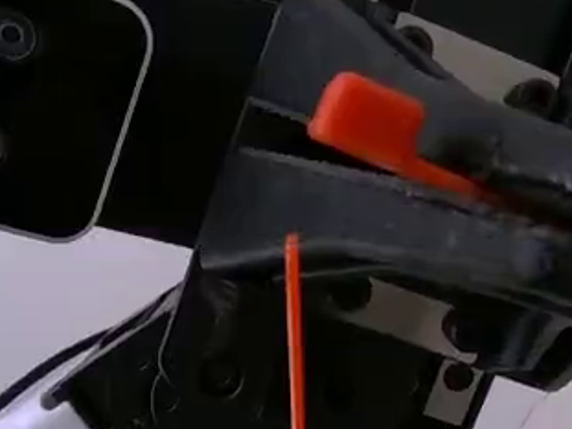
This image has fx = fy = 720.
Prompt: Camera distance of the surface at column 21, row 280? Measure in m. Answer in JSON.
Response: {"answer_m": 0.757}

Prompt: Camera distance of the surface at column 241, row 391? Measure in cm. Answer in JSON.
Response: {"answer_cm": 12.6}

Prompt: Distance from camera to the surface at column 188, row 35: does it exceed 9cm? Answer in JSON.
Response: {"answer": true}

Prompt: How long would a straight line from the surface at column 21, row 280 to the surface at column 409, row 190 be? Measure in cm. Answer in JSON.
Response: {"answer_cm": 75.0}

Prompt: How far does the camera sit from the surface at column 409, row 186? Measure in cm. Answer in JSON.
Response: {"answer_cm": 6.8}

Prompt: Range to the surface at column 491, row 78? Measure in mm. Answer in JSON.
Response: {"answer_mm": 114}

